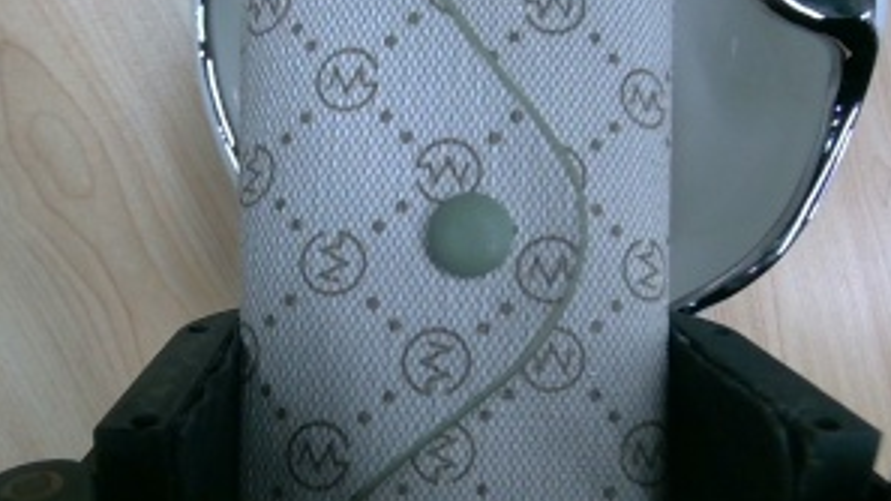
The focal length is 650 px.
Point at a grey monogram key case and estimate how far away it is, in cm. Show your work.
Location: (454, 253)
Edge pixels: (244, 265), (664, 265)
Span in the image = 664 - 244 = 420 px
Real span: about 5.3 cm
Depth = focal length * real span / span in the image = 650 * 5.3 / 420 = 8.2 cm
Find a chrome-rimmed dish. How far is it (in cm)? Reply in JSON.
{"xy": [751, 142], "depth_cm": 13.5}
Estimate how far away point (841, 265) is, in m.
0.27
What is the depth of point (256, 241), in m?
0.08
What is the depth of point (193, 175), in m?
0.19
